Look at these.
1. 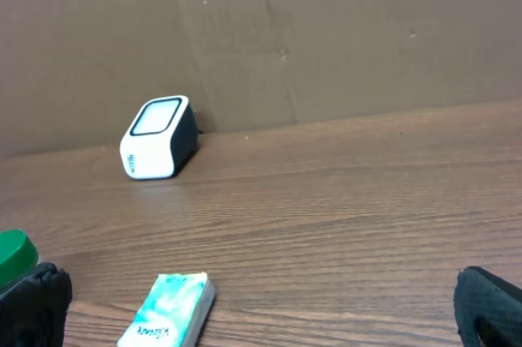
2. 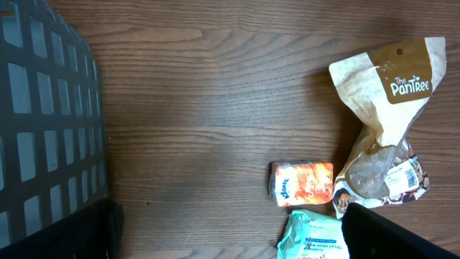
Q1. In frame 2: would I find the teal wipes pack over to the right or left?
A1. right

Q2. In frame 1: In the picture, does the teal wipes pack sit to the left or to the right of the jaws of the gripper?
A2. left

